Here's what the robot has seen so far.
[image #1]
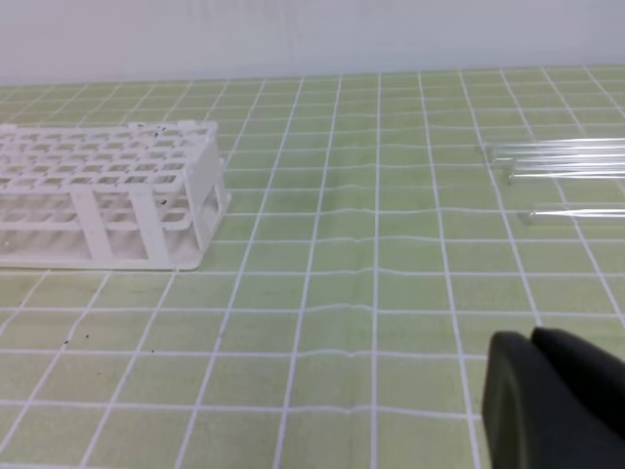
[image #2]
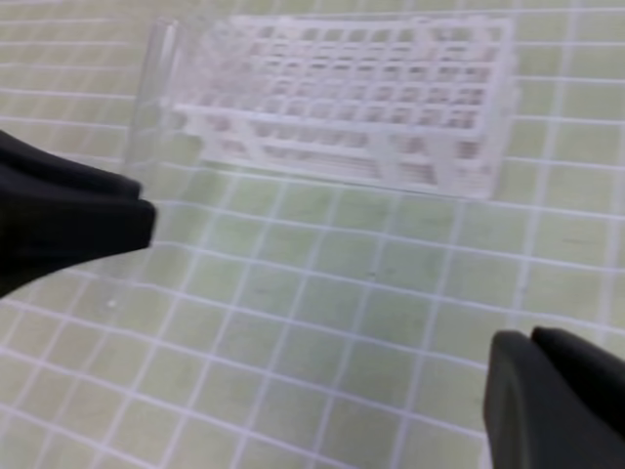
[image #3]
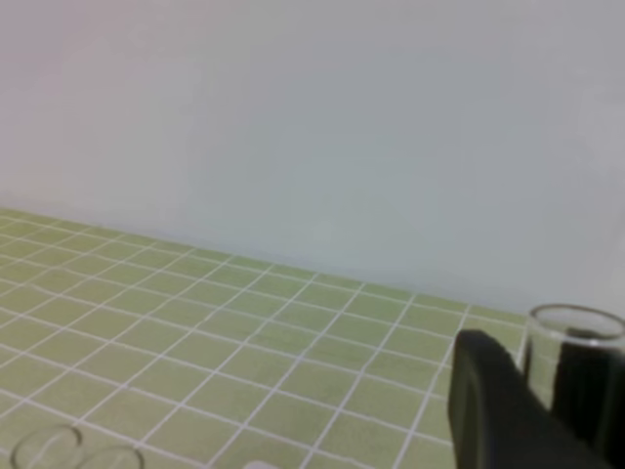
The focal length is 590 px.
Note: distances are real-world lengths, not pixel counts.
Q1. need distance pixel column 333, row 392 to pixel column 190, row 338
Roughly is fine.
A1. 126 mm.

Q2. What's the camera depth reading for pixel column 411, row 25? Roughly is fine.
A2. 462 mm.

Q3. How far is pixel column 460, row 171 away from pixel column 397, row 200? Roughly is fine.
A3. 60 mm.

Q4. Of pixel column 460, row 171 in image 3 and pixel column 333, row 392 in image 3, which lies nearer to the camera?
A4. Pixel column 333, row 392 in image 3.

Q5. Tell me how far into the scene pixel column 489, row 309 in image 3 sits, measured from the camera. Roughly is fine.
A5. 515 mm.

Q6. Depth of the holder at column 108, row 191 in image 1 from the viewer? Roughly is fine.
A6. 386 mm.

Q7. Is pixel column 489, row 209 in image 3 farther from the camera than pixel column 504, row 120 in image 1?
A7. No.

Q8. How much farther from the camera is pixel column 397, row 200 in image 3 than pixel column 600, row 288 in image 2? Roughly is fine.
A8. 163 mm.

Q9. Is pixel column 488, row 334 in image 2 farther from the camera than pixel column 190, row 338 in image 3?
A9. No.

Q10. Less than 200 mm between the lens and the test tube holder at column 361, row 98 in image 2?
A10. No.

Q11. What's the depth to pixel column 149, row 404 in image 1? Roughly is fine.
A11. 322 mm.

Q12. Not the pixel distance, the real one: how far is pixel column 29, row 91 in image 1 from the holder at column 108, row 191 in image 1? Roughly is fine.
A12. 468 mm.

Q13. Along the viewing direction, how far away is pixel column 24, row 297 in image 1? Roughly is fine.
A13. 410 mm.

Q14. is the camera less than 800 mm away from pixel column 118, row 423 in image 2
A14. Yes.

